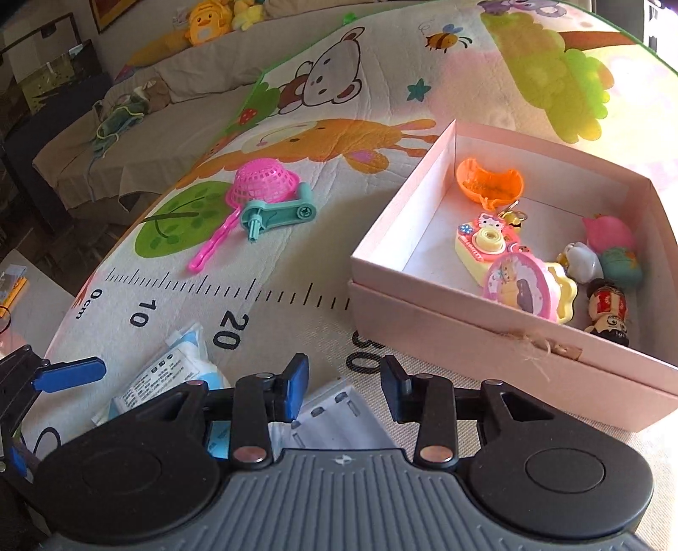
In camera coordinates, the pink strainer at <257, 186> has a depth of 29.8 centimeters.
Along the camera's viewing axis, the colourful mat at <297, 279> is 23.9 centimeters out.
The camera's distance to pixel <313, 104> is greater than its distance to pixel <462, 36> by 23.3 centimeters.
The z-distance from the camera to the open pink box at <474, 335> is 13.5 centimeters.
The real-world distance between the colourful mat at <297, 279> and the open pink box at <474, 335> is approximately 14.4 centimeters.
